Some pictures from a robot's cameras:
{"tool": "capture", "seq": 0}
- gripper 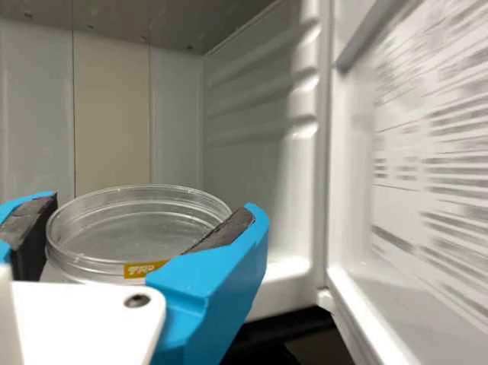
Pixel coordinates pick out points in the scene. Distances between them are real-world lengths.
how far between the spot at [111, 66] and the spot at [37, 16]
3.9 in

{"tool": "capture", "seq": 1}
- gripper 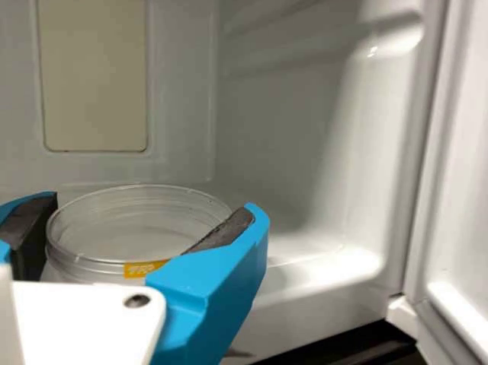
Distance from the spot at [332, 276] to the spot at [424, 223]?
2.2 in

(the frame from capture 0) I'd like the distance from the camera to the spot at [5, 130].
16.8 in

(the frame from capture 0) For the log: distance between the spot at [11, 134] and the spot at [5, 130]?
0.3 in

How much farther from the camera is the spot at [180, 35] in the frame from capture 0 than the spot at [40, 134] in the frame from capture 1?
5.0 in

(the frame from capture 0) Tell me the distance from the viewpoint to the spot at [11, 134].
16.9 in

